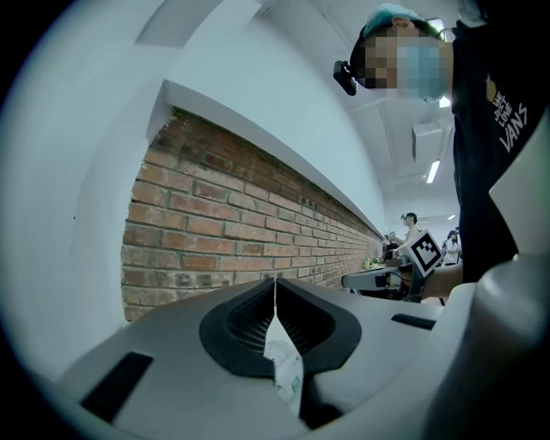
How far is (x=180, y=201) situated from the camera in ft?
1.128

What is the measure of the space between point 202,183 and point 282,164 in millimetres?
417

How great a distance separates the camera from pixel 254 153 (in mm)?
541

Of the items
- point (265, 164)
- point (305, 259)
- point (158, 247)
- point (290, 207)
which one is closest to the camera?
point (158, 247)

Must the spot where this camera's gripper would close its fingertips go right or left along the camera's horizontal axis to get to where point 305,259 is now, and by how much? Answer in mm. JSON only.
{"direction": "right", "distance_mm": 166}

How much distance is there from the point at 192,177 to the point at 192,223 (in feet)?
0.498

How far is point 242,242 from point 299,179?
496mm

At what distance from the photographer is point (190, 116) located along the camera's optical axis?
0.353 meters

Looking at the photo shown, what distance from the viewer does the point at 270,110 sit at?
16.01 inches

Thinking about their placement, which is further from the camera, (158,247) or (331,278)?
(331,278)

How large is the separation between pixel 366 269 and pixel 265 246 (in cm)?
194.3

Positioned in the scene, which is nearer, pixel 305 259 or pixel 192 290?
pixel 192 290

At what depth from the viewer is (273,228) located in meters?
0.589

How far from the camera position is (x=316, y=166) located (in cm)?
59.3

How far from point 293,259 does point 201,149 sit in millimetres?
644

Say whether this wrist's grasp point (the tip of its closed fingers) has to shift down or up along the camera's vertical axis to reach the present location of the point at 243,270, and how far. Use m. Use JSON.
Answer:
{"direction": "down", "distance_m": 0.146}

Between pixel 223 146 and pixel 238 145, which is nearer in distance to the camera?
pixel 223 146

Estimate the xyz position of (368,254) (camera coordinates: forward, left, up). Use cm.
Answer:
(201.9, -166.9, -65.9)

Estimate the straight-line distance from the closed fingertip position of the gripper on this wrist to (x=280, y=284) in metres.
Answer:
0.013

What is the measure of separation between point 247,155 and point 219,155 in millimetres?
126

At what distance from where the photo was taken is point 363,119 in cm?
165.7

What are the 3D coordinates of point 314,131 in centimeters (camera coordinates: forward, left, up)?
(62.3, -21.5, 47.7)

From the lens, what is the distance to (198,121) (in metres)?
0.376

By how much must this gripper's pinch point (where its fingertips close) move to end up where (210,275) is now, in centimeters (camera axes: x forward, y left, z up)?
(27.7, 22.7, -13.7)

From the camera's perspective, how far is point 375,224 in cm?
181.4

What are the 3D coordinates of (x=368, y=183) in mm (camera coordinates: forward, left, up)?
(1610, -1329, 504)

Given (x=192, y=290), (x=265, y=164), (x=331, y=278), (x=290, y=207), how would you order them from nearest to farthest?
(x=192, y=290)
(x=265, y=164)
(x=290, y=207)
(x=331, y=278)
